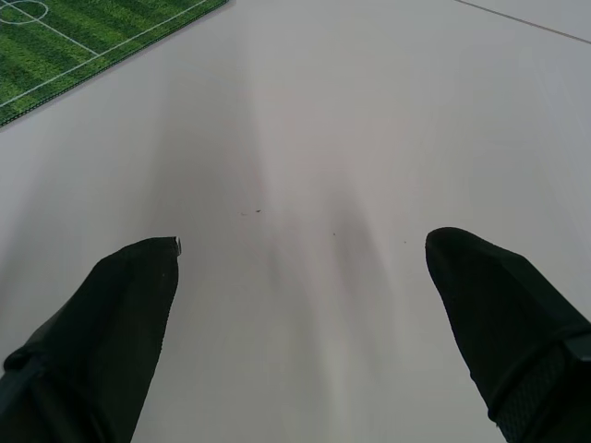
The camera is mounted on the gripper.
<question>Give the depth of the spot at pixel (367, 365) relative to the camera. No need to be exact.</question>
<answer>That's 5 in.</answer>
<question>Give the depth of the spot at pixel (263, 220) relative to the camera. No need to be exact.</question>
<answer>That's 6 in.</answer>
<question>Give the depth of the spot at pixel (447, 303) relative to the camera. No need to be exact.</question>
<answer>That's 4 in.</answer>
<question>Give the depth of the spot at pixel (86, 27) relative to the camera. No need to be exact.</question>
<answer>That's 10 in.</answer>
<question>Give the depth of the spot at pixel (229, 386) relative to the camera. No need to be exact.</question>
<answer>That's 5 in.</answer>
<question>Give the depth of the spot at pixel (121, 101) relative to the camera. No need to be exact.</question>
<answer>That's 8 in.</answer>
